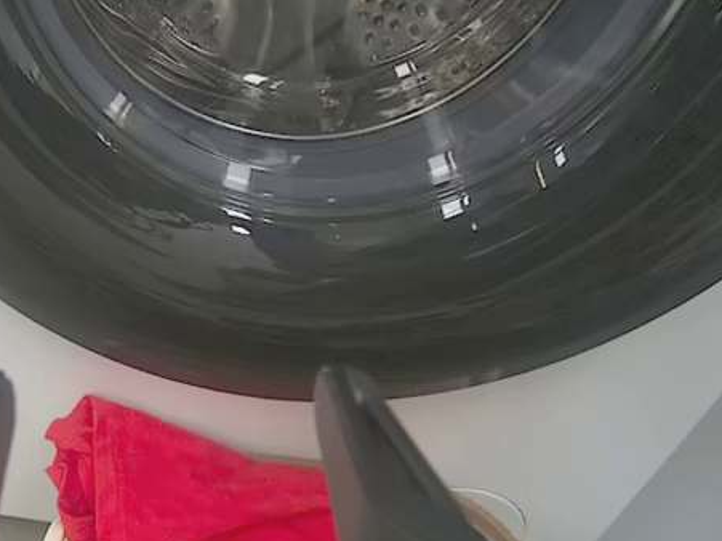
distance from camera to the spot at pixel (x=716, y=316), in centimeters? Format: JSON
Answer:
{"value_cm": 45.2}
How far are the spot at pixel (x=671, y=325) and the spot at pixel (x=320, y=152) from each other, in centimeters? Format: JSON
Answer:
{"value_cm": 20.8}
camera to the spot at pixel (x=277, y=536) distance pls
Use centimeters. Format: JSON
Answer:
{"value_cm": 44.8}
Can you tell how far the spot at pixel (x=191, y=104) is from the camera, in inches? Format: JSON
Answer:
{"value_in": 15.5}
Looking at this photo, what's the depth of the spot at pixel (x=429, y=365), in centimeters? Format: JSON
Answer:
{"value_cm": 43.5}
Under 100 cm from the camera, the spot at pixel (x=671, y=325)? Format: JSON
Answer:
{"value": true}
